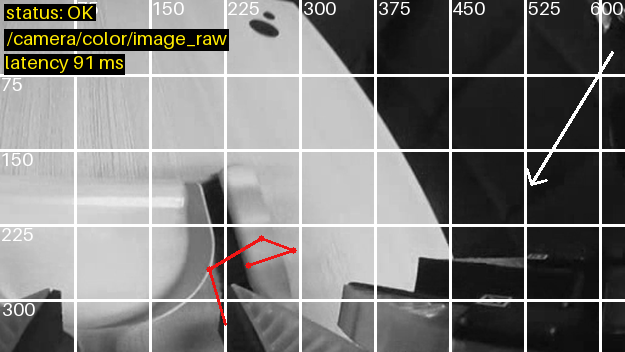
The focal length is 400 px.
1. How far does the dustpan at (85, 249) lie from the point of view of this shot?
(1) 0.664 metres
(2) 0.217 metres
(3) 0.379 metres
(2)
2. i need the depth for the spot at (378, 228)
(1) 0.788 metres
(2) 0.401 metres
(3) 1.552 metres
(2)
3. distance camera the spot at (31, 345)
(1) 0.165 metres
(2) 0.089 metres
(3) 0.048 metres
(2)
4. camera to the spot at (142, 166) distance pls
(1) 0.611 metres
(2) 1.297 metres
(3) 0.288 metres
(3)
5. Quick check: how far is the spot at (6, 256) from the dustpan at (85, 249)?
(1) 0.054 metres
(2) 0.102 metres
(1)
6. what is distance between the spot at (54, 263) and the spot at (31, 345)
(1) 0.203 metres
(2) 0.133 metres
(2)
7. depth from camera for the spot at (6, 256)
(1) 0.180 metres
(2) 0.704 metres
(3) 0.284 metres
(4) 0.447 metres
(1)
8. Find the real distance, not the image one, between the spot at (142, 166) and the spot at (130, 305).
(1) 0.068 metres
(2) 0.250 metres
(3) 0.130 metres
(3)
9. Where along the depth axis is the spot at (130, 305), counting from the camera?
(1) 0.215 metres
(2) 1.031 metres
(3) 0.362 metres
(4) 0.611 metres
(1)
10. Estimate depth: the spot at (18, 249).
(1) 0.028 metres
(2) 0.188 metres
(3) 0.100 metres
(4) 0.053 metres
(2)
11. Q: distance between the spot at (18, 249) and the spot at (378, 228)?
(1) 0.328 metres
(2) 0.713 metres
(1)
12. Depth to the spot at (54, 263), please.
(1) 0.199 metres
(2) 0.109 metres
(1)
